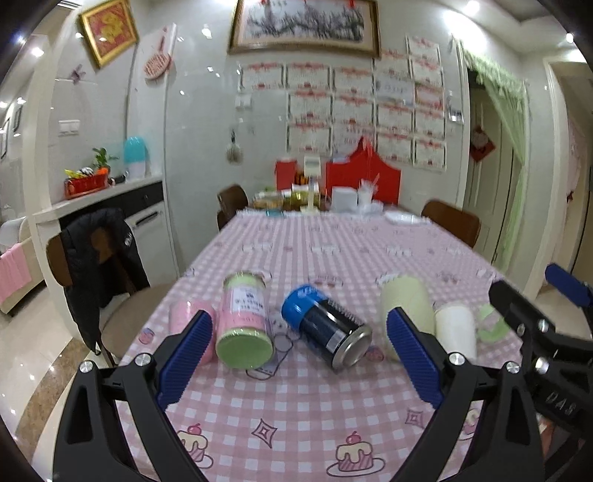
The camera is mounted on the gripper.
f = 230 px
Question: The pink cup at (182,310) doesn't move. Which way, right or left, does the blue can at (334,332) need to travel in the image to reach it?
Answer: left

Question: Quick one: the blue can at (334,332) wider than 90 millimeters? (yes/no)
Answer: no

